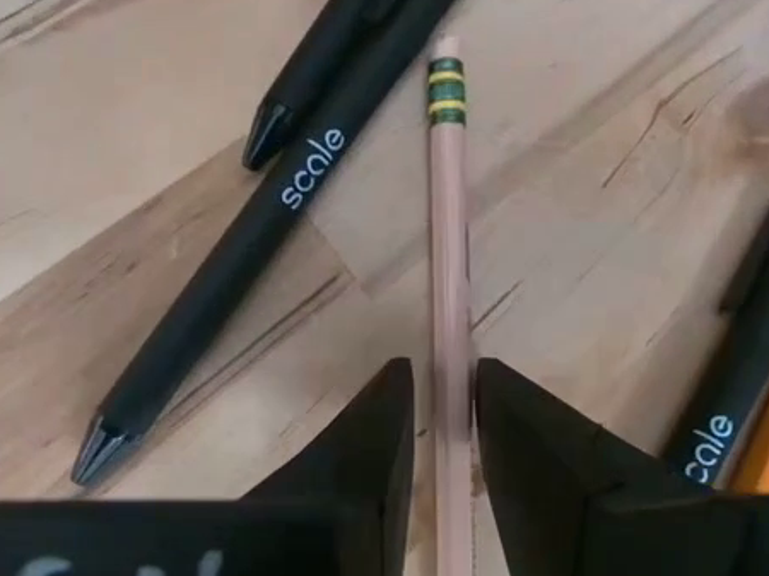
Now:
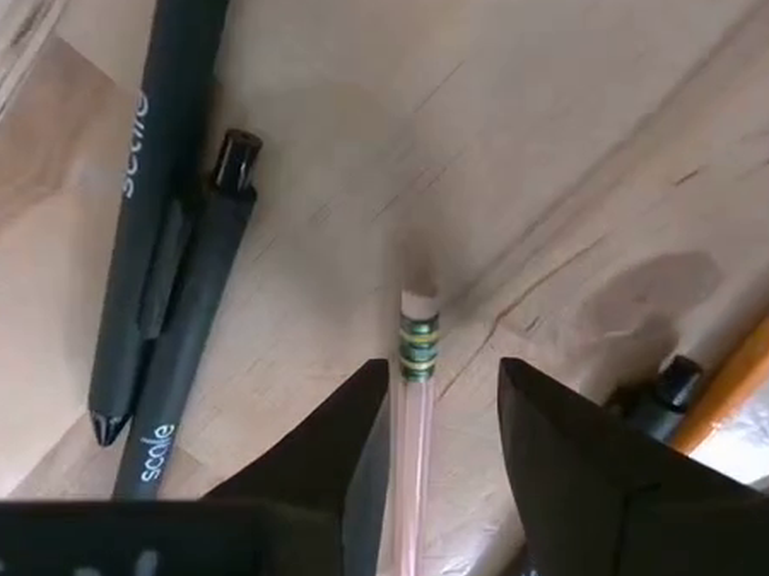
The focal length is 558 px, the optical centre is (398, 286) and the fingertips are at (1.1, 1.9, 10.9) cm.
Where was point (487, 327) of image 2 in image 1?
[648, 116]
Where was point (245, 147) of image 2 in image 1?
out of view
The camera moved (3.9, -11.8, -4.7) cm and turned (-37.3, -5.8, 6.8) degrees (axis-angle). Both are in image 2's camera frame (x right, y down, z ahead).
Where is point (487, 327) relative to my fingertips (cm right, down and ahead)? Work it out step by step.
Same point in image 1: (648, 116)
Lens distortion: small
Corrected for the turn = (648, 116) rotated by (37.3, 5.8, -6.8) degrees = (861, -611)
Disparity in y = -611 - 327 = -938 px
Pixels from centre = -611 - 286 = -897 px
Depth = (focal length × move down - pixels from centre × move ahead) / disparity = (558 × (-11.8) - (-897) × (-4.7)) / (-938) = (-6584.4 - 4215.9) / (-938) = -10800.3 / (-938) = 11.5 cm
Right of the camera = (x - centre x) × depth / focal length = (487 - 398) × 11.5 / 558 = 1.8 cm
Down from the camera = (y - centre y) × depth / focal length = (327 - 286) × 11.5 / 558 = 0.8 cm
Offset = (right, down, depth) - fingertips = (1.8, 0.8, 11.5) - (1.1, 1.9, 10.9) = (0.7, -1.1, 0.6) cm
Is that point where the fingertips would close? maybe
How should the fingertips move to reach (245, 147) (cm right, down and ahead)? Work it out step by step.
Same point in image 1: out of view, so can't triangulate
Depth by eye ≈ 9.0 cm
Right of the camera = (x - centre x) × depth / focal length = (245 - 398) × 9.0 / 558 = -2.5 cm
Down from the camera = (y - centre y) × depth / focal length = (147 - 286) × 9.0 / 558 = -2.2 cm
Offset = (right, down, depth) - fingertips = (-2.5, -2.2, 9.0) - (1.1, 1.9, 10.9) = (-3.6, -4.1, -1.9) cm
Is that point where the fingertips would close? no
